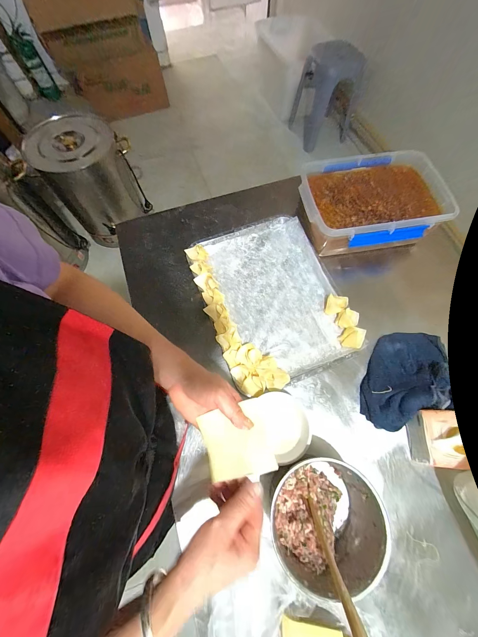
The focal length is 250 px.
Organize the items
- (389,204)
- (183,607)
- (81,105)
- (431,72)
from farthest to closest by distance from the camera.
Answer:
1. (81,105)
2. (431,72)
3. (389,204)
4. (183,607)

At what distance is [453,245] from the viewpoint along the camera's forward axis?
1.872ft

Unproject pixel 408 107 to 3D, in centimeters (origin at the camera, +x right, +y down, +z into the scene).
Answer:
(81.6, -101.5, 118.1)

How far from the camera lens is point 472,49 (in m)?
0.941

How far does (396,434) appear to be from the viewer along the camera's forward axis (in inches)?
17.48

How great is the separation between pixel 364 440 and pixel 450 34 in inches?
56.00

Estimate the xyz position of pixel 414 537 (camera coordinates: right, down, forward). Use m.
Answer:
(0.282, 0.353, 0.395)

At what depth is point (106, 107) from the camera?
147.1 cm

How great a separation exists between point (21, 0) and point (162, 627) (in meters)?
1.994

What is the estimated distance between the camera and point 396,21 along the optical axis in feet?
2.759

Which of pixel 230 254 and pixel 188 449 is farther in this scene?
pixel 230 254

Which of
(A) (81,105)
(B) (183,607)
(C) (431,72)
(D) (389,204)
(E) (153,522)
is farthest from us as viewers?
(A) (81,105)

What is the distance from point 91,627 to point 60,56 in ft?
6.640

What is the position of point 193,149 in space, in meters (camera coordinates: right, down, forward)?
(-0.299, -1.117, 1.624)

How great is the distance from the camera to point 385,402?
17.57 inches

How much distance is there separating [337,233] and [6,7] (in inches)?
70.46

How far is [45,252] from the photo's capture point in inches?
9.76

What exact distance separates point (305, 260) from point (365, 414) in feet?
1.151

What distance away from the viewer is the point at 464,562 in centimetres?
37.6

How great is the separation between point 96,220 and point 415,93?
5.275 feet

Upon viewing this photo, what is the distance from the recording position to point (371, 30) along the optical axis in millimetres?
887

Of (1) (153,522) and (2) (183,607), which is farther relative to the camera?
(1) (153,522)
